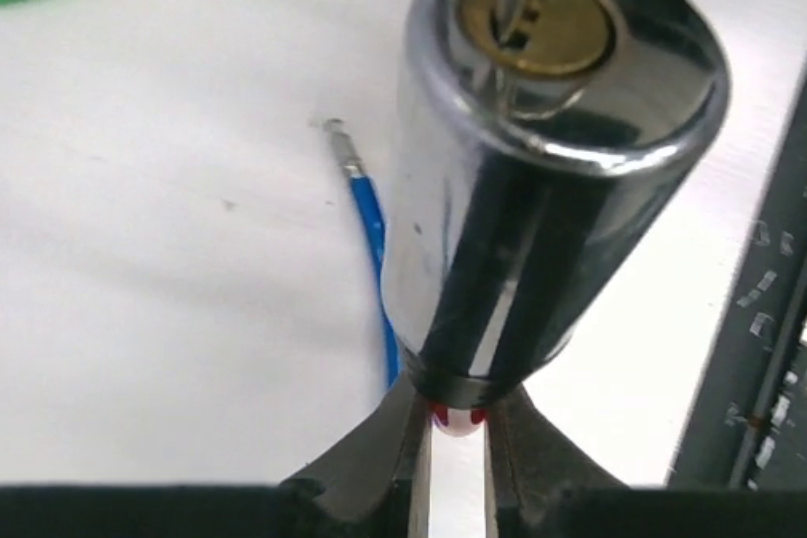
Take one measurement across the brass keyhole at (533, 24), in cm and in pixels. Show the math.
Actual span: about 1.6 cm
Edges: (464, 26), (609, 22)
Span in pixels = sqrt((609 - 464)^2 + (26 - 22)^2) = 145 px
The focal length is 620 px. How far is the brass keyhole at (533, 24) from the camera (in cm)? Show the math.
Distance = focal length * actual span / span in pixels = 620 * 1.6 / 145 = 6.8 cm
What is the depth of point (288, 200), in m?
0.324
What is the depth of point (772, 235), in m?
0.346
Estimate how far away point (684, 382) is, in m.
0.332
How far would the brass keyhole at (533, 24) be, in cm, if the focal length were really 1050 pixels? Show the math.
Distance = focal length * actual span / span in pixels = 1050 * 1.6 / 145 = 11.6 cm
